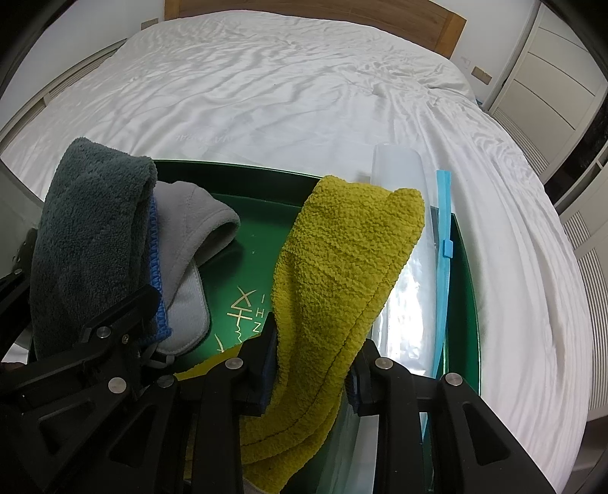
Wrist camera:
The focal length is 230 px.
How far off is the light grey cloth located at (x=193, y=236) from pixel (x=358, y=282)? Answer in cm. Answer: around 9.2 centimetres
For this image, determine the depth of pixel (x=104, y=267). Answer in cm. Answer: around 8.4 centimetres
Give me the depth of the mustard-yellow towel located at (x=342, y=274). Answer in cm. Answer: around 8.6 centimetres
